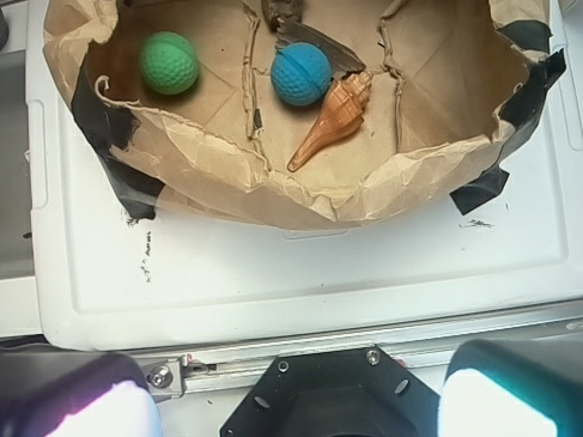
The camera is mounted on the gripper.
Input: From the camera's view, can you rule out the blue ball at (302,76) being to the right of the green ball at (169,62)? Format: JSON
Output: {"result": "no"}
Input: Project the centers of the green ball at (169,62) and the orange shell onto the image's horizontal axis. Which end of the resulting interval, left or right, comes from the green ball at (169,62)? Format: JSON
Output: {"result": "left"}
